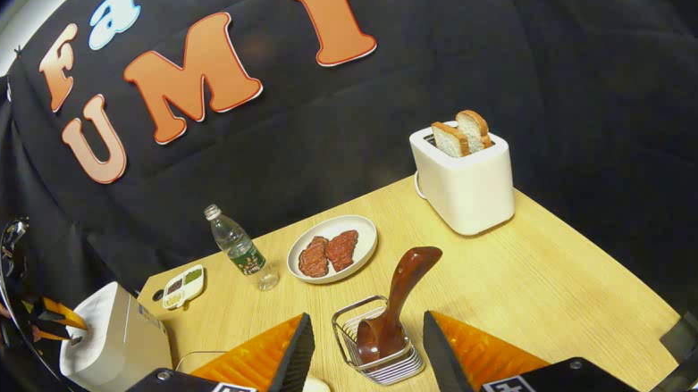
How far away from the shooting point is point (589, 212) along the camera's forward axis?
25.01 inches

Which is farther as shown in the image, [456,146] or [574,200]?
[574,200]

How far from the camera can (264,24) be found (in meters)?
0.621

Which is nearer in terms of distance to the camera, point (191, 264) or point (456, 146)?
point (456, 146)

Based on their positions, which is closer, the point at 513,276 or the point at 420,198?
the point at 513,276

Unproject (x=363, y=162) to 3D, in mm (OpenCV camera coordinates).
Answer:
(42, -110, 834)

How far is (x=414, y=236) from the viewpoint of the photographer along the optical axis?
1.761 feet

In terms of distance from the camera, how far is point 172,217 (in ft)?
2.798

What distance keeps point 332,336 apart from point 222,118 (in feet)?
2.216

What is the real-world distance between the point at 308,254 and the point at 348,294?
16.2 cm

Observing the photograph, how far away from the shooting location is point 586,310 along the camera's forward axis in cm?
23.6

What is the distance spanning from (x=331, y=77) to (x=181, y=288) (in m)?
0.779

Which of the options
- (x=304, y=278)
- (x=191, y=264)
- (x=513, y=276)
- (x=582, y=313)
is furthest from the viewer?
(x=191, y=264)

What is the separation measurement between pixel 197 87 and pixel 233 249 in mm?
522

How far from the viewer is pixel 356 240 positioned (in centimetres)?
58.9

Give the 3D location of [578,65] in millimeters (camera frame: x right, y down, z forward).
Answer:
(589, -381, 482)

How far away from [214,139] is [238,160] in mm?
98

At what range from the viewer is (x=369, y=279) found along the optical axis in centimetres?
48.0

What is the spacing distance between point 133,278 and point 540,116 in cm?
178.7

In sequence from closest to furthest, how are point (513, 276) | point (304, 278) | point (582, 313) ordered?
point (582, 313) < point (513, 276) < point (304, 278)

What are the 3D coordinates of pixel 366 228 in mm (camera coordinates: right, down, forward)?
(38, 78, 604)

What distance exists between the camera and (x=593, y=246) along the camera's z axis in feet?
1.015

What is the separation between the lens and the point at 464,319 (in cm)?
32.7
